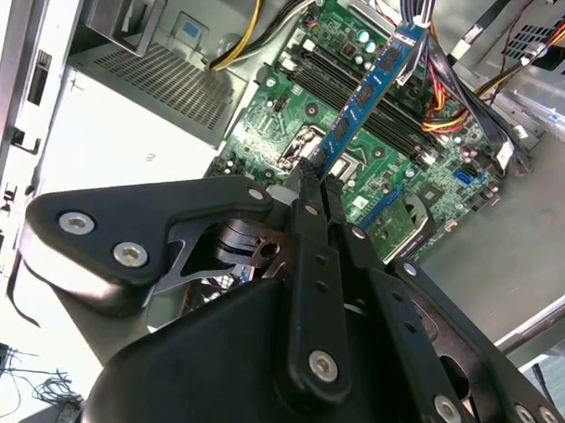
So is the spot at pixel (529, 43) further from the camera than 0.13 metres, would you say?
yep
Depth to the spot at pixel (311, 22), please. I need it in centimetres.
It's roughly 27.9 centimetres from the lens.
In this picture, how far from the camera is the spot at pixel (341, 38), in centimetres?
I'd estimate 29.1 centimetres.
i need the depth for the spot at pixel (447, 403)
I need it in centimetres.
It's about 6.6 centimetres away.
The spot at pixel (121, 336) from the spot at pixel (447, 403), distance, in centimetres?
Looks like 6.1 centimetres.
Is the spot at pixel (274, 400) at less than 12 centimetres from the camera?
yep
